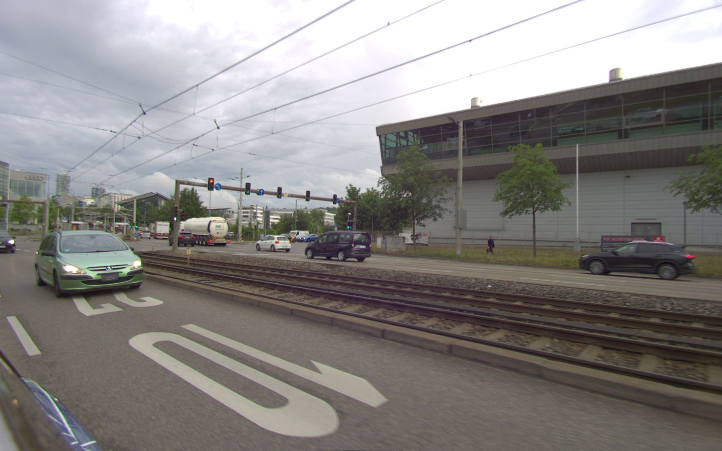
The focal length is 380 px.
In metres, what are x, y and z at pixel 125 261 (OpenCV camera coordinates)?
(-6.20, 0.97, 10.10)

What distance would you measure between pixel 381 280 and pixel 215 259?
14079 mm

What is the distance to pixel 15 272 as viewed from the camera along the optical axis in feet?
46.6

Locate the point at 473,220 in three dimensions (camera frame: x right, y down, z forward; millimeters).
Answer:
(14980, -425, 47506)

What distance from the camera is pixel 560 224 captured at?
1637 inches

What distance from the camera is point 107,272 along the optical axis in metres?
9.44

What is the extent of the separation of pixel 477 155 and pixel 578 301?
3699 centimetres

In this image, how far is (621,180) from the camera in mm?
38334

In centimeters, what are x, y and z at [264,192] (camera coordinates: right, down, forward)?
(-816, -276, 3373)

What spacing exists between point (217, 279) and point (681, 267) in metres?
19.0

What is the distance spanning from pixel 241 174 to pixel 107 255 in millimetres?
46140

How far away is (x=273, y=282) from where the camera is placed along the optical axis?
1230 centimetres

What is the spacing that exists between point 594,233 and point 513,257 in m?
16.0

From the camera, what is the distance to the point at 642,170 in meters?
37.3

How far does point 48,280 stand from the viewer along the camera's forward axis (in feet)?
30.5

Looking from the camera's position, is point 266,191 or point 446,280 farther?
point 266,191

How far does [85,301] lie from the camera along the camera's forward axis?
8223mm

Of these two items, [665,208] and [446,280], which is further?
[665,208]

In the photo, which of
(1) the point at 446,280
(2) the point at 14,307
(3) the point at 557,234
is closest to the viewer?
(2) the point at 14,307

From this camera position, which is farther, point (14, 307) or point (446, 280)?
point (446, 280)

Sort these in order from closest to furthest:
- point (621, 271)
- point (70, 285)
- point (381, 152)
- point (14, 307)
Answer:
1. point (14, 307)
2. point (70, 285)
3. point (621, 271)
4. point (381, 152)

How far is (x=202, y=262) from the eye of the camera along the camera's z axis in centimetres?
2150

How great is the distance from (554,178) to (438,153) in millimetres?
21895
